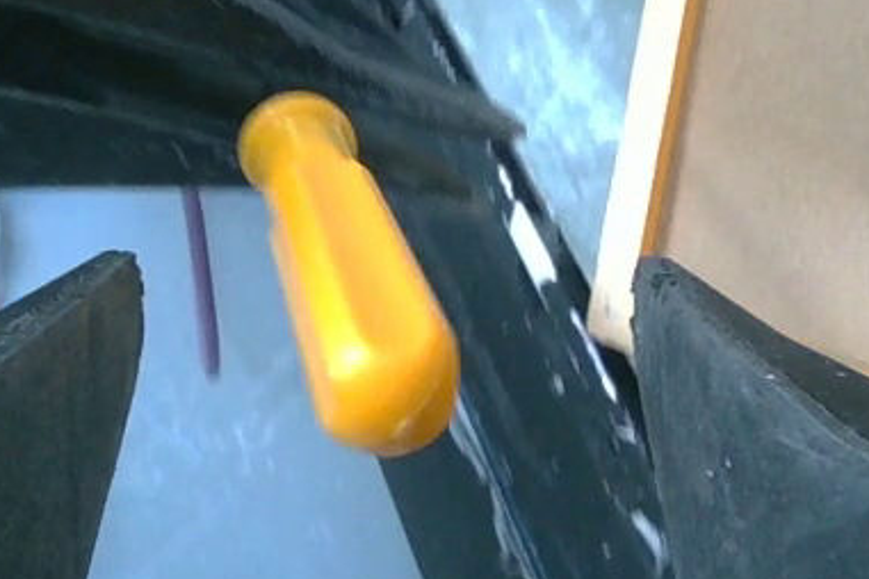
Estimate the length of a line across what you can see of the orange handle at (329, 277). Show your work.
True size ~ 1.6 cm
Opposite edges: (285, 291), (411, 253)
Size in the image = sqrt((411 - 285)**2 + (291 - 253)**2) = 132 px
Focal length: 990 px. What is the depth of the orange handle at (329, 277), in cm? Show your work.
Distance = focal length * true size / size in the image = 990 * 1.6 / 132 = 12.0 cm
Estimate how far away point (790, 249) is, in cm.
26.4
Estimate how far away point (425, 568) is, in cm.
36.7
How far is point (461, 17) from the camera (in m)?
0.390
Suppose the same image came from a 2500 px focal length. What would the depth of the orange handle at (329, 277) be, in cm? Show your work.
Distance = focal length * true size / size in the image = 2500 * 1.6 / 132 = 30.3 cm
